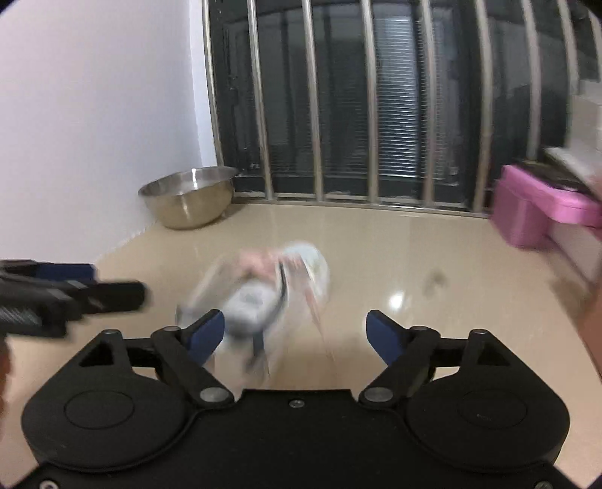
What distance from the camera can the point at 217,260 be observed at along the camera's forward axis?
445 mm

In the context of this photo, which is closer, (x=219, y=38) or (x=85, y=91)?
(x=85, y=91)

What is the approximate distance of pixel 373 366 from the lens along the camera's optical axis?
24.5 cm

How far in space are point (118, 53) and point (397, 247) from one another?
2.272ft

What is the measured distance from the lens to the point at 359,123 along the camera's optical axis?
0.573 m

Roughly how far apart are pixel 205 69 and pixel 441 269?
0.731m

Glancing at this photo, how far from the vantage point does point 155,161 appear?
23.71 inches

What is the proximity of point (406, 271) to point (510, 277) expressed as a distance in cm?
16.9

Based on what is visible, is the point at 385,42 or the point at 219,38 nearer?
the point at 385,42

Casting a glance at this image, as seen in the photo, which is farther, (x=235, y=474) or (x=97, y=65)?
(x=97, y=65)

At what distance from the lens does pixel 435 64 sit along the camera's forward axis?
17.47 inches

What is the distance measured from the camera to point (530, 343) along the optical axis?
0.731 ft

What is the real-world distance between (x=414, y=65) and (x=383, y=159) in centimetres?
23.8

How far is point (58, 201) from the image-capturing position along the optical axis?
37.3cm

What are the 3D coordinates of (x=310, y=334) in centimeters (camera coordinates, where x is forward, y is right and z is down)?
(29.1, 1.7, 8.4)

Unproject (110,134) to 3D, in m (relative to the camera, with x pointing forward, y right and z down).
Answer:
(0.456, -0.385, -0.254)

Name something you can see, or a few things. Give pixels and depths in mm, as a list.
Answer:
- steel bowl (187, 198): 524 mm

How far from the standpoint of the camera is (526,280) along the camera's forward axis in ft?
1.041
